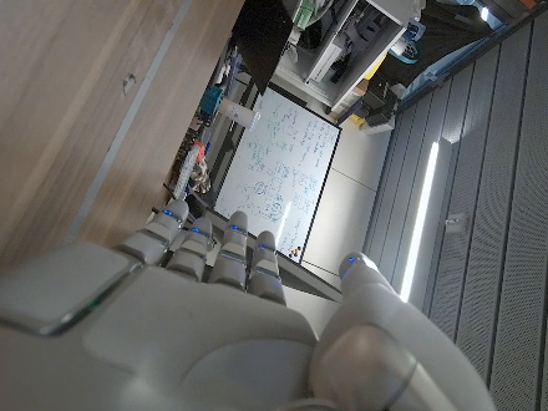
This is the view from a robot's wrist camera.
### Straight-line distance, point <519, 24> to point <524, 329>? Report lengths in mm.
Just about 1719 mm.

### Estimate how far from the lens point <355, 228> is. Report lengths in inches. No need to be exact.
Roughly 102 in.

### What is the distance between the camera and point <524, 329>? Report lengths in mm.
It's roughly 1151 mm from the lens.

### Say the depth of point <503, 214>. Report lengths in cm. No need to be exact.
142 cm, roughly.

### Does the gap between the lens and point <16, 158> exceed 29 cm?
no

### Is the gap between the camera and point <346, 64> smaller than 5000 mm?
yes

